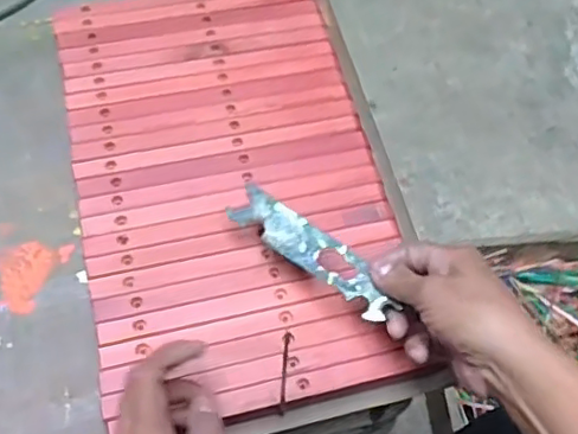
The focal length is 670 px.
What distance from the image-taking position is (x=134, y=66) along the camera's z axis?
56.0 cm

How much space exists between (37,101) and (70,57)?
1.91 inches

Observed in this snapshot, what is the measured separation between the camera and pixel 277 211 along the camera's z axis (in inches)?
18.20

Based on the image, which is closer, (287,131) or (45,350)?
(45,350)

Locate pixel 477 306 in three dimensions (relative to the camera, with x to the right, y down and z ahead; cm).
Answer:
(10.3, 4.9, 36.5)

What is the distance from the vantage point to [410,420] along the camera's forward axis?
778 mm

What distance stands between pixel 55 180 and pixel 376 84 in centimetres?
62.0

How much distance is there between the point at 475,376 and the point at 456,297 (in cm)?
4.4

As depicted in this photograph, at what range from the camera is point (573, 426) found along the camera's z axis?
325 millimetres

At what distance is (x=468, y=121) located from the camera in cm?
99.8

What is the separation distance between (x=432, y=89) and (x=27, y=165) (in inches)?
26.05

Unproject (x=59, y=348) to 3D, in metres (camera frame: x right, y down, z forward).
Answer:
(-0.159, 0.091, 0.472)

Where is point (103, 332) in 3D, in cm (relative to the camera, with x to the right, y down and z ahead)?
(-12.4, 7.7, 45.3)

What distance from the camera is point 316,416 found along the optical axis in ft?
1.506

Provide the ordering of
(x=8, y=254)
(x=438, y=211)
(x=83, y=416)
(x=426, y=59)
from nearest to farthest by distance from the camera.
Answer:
(x=83, y=416) → (x=8, y=254) → (x=438, y=211) → (x=426, y=59)

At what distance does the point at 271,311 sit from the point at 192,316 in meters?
0.054

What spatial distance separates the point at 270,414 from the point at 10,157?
0.293 m

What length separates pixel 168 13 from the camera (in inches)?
23.23

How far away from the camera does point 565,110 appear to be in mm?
1004

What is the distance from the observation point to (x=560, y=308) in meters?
0.784

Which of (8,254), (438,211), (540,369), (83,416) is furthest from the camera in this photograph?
(438,211)

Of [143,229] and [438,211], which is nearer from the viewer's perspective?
[143,229]

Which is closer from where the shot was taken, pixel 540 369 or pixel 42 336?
pixel 540 369
